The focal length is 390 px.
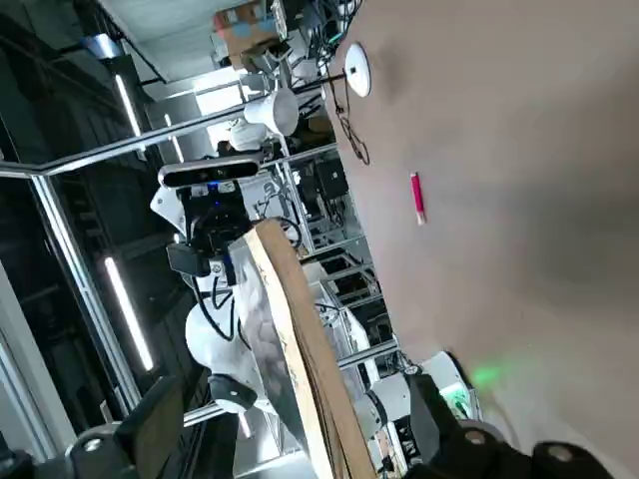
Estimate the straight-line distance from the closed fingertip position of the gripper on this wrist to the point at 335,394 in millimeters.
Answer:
72

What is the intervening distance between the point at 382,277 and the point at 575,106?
3.989ft

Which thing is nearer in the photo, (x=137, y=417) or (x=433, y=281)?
(x=137, y=417)

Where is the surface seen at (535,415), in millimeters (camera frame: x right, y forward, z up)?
(401, 715, -326)

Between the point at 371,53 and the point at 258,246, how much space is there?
0.878m

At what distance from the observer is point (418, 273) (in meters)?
1.137

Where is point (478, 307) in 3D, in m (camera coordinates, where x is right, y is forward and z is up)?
(0.333, 0.812, -0.140)

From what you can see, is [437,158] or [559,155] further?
[437,158]

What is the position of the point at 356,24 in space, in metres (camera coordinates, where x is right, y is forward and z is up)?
(0.094, 0.997, 0.564)

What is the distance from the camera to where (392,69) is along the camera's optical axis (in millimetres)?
868

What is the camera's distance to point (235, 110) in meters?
1.444

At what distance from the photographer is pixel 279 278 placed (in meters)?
0.226

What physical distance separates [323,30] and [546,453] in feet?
4.232

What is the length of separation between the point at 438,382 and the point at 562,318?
530 millimetres

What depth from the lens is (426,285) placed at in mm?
1098

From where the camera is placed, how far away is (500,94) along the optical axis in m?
0.537

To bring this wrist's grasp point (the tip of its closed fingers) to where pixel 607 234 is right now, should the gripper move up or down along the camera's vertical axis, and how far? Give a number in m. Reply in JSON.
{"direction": "up", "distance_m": 0.063}

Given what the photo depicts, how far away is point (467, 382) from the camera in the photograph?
100.4 centimetres

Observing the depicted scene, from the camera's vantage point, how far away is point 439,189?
0.820 metres

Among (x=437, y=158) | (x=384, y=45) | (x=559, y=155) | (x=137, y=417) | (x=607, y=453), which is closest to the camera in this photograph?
(x=137, y=417)

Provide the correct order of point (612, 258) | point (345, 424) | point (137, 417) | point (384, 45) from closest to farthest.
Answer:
point (137, 417), point (345, 424), point (612, 258), point (384, 45)

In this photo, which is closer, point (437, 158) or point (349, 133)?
point (437, 158)

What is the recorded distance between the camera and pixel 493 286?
0.722 meters

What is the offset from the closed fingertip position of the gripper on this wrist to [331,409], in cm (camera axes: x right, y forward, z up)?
(1.5, 5.9, -3.9)

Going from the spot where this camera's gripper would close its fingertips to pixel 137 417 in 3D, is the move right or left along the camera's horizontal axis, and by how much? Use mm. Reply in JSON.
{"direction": "left", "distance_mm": 44}

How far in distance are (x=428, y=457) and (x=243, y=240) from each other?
0.851 ft

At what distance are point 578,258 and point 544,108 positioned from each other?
0.637 feet
